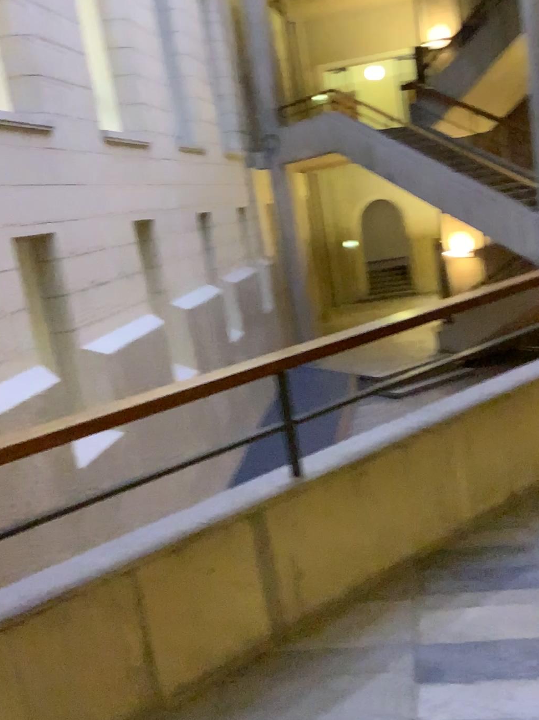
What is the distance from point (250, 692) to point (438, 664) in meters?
0.57

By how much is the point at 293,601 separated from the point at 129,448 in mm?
847

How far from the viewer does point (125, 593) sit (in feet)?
8.07

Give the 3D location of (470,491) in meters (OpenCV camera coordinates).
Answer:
(0.85, 0.56, 3.49)

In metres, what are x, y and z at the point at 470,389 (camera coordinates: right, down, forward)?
(0.89, 0.13, 3.65)

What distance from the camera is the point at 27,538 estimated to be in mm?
2379

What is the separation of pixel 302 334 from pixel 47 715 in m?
1.59

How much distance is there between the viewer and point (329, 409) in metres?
3.37

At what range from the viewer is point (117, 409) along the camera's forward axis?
8.02ft

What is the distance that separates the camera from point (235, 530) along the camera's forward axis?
273 cm

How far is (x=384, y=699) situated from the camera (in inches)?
92.5

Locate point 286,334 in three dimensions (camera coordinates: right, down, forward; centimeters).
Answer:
(6, -10, 320)

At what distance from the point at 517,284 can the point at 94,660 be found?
2442 millimetres

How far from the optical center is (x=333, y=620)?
9.30 ft

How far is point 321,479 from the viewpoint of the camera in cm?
296

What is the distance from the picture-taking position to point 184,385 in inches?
102
